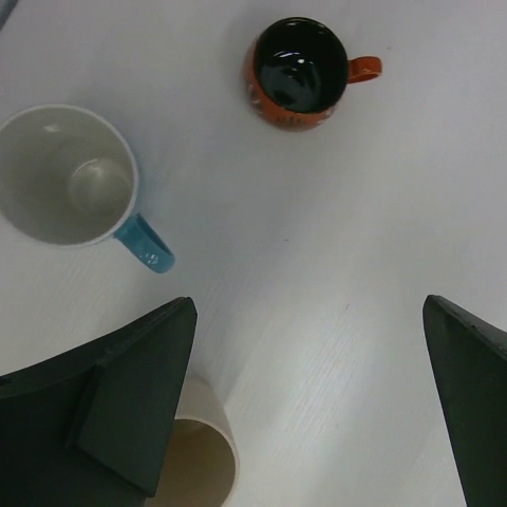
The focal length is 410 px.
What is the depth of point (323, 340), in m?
0.385
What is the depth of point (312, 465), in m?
0.393
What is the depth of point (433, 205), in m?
0.402
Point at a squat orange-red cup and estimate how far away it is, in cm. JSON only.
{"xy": [298, 69], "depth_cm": 33.7}
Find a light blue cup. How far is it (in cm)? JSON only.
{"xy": [61, 169], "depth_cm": 29.8}
